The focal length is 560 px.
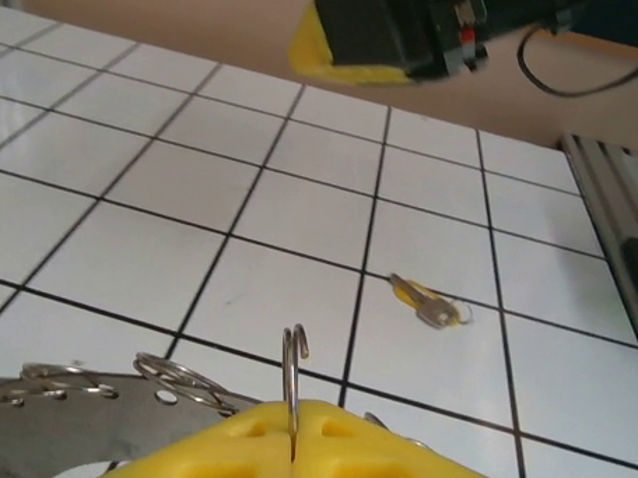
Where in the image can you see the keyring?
(23, 447)

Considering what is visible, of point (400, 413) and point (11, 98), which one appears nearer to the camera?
point (400, 413)

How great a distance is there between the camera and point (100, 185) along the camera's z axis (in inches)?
16.21

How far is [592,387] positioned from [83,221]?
354 mm

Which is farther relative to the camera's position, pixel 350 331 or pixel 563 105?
pixel 563 105

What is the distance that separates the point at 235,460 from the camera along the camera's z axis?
7.2cm

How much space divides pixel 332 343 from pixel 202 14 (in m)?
0.486

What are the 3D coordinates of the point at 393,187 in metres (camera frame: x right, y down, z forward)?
(0.066, -0.045, 0.495)

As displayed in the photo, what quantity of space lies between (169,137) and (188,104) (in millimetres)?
70

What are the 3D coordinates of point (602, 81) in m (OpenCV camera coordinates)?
(0.316, -0.176, 0.631)

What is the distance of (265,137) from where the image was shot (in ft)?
1.699

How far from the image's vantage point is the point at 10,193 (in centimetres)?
38.3

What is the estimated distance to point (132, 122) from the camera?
1.613 ft

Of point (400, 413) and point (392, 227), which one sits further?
point (392, 227)

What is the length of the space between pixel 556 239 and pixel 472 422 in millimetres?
227

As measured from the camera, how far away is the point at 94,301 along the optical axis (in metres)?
0.325

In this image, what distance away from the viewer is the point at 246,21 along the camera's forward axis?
655mm

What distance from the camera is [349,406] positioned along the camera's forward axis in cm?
30.9
